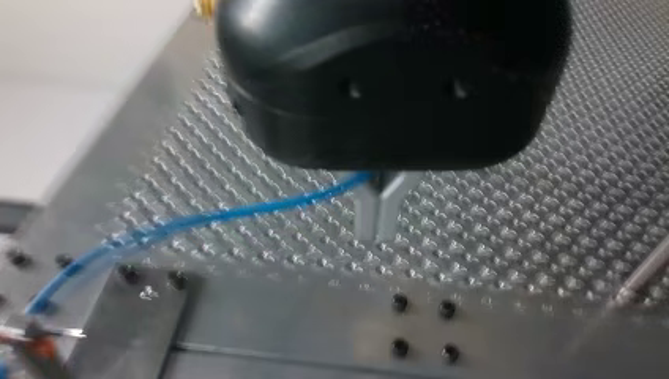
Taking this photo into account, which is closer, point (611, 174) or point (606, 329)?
point (606, 329)

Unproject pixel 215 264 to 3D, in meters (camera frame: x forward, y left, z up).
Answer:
(0.316, 0.081, -0.042)

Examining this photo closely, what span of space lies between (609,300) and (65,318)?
343 millimetres

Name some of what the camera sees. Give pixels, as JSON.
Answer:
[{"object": "blue cable", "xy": [196, 221]}]

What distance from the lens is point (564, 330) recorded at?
0.994 ft

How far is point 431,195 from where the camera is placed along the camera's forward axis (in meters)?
0.380

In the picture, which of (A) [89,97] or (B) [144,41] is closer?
(A) [89,97]

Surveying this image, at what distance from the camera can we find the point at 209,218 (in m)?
0.342

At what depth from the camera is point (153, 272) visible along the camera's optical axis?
0.993 ft

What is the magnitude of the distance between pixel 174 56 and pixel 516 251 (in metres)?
0.377

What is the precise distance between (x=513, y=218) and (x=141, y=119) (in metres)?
0.319

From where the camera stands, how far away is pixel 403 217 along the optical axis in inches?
14.18

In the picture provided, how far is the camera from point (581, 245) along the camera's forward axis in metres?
0.356

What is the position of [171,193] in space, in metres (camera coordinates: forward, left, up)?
(0.357, 0.124, 0.005)

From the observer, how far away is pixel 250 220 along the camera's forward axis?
0.346m

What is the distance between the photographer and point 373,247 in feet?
1.106

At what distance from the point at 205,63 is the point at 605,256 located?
398 millimetres

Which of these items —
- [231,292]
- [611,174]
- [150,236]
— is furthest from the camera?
[611,174]
